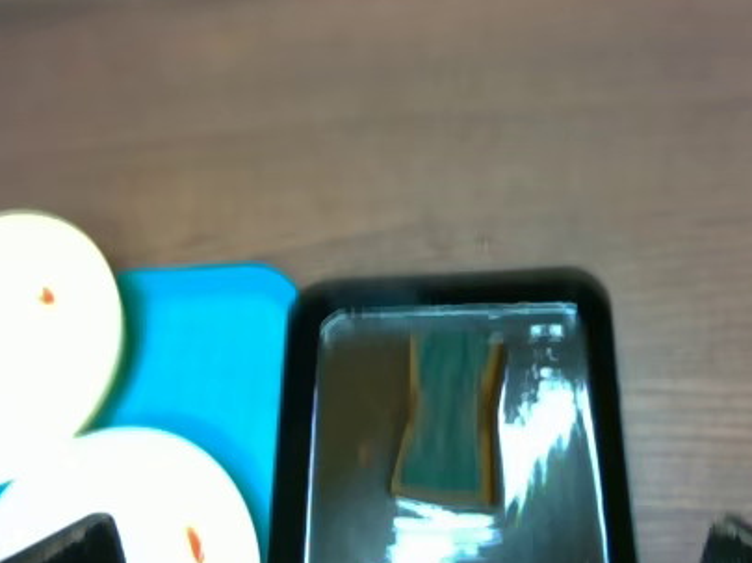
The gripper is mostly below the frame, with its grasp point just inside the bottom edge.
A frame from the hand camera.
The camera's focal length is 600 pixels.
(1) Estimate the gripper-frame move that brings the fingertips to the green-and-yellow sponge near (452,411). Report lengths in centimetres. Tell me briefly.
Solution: Go 2.5cm to the right, 13.1cm down and 24.4cm forward.
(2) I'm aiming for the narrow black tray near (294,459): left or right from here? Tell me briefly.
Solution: That's left.
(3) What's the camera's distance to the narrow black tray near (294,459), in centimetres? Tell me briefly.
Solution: Roughly 36.2cm.
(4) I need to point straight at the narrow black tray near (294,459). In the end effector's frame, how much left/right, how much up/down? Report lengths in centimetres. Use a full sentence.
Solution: It's 7.0cm to the left and 15.3cm down in the gripper's frame.
